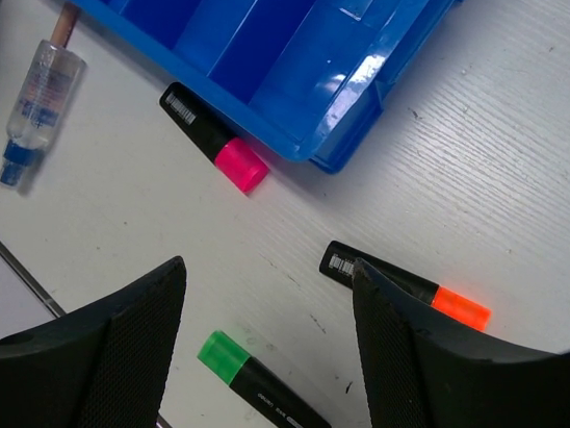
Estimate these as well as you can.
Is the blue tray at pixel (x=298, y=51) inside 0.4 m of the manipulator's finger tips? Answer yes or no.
yes
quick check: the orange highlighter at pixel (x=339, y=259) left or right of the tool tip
right
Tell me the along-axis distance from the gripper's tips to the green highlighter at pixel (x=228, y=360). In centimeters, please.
roughly 2.3 cm
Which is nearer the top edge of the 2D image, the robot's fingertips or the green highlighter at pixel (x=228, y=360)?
the robot's fingertips
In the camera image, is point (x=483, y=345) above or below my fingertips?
below
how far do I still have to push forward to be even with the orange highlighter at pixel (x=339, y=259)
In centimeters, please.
roughly 6.8 cm
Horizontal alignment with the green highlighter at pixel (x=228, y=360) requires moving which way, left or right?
left
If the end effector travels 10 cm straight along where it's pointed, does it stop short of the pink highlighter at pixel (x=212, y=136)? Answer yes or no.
yes
